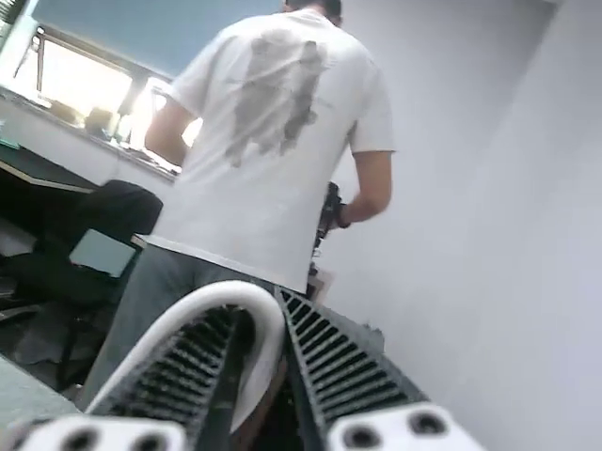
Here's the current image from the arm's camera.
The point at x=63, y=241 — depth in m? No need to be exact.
Around 1.8 meters.

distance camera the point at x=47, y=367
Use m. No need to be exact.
Around 1.7 meters.

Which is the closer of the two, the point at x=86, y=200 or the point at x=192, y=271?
The point at x=192, y=271.

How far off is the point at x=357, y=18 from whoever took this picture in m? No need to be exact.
Around 1.9 meters.

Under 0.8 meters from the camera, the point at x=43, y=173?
Nope.

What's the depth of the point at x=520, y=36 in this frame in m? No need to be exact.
Around 1.8 meters.

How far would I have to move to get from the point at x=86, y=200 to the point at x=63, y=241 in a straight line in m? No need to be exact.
Around 0.2 meters.

